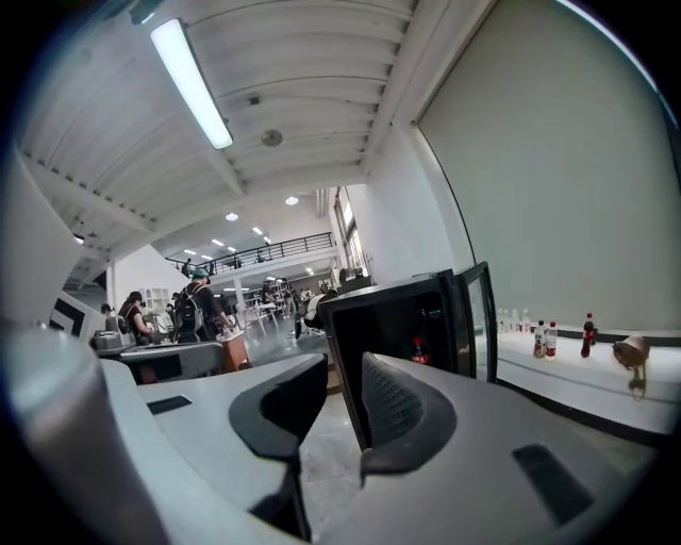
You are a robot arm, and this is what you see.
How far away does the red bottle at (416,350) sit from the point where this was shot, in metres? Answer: 0.552 metres.
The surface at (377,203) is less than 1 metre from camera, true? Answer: Nope.
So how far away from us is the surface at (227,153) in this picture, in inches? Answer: 60.6 inches.
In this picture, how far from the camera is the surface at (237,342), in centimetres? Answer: 189.3 centimetres.
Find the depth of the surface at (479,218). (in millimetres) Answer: 1174 millimetres.
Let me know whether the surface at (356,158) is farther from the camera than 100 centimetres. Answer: Yep.
